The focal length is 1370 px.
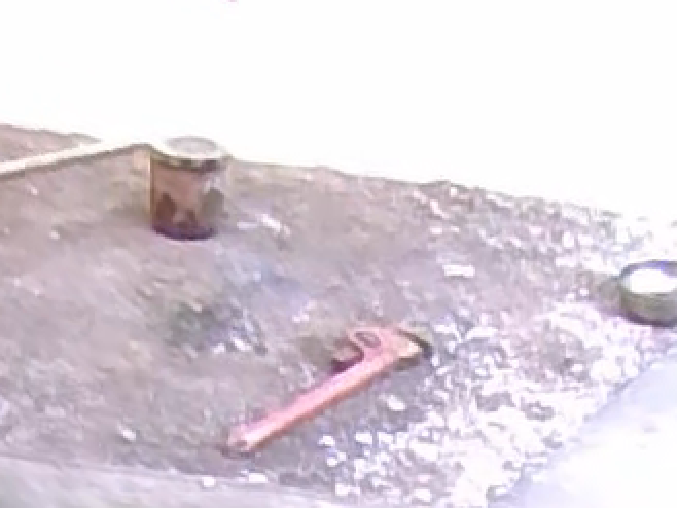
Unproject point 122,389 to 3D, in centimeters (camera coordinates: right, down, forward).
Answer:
(-26.9, 17.0, 170.8)

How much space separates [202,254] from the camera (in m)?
2.093

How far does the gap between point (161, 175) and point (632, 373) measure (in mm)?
896

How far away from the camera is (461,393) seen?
167.2cm

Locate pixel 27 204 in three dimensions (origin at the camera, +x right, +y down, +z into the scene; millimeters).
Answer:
(-515, -81, 2301)

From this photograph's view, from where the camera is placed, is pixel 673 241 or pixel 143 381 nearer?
pixel 143 381

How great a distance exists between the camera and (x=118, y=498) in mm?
1450

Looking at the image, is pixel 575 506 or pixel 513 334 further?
pixel 513 334

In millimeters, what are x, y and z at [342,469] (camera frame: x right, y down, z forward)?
(5, 243, 1531)

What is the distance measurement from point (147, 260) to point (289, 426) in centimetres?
60.5

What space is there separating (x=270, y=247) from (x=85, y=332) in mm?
390

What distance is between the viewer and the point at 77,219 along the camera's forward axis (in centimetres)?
225.3

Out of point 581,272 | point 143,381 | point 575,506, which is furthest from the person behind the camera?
point 581,272

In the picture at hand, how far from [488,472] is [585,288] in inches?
17.68

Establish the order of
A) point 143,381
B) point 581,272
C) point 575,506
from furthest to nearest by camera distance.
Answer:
1. point 581,272
2. point 143,381
3. point 575,506

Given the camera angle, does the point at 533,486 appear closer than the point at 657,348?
Yes

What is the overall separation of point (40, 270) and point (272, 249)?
35.2 centimetres

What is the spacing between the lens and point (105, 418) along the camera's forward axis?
162.4 centimetres

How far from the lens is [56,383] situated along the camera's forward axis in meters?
1.709

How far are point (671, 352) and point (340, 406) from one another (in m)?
0.444

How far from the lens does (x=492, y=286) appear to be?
1.974 metres

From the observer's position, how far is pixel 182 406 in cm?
168.8

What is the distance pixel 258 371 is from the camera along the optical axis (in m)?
1.766
